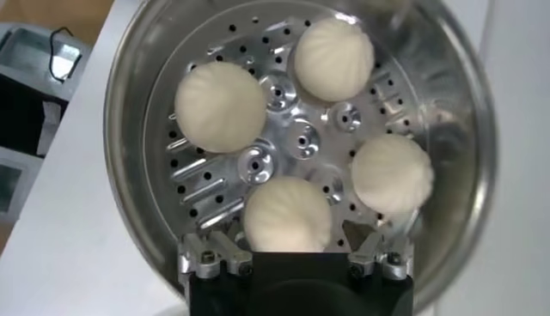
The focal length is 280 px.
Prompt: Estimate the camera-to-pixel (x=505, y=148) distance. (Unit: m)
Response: 0.428 m

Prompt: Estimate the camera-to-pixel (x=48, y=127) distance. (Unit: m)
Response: 0.770 m

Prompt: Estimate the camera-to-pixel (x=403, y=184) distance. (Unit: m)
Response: 0.248 m

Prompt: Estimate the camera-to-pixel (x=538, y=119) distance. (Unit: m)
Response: 0.405 m

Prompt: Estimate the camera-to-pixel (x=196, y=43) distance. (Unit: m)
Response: 0.253 m

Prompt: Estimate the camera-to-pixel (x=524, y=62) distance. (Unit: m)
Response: 0.442 m

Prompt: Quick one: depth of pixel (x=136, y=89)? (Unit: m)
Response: 0.201 m

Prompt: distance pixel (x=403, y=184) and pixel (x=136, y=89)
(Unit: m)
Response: 0.230 m

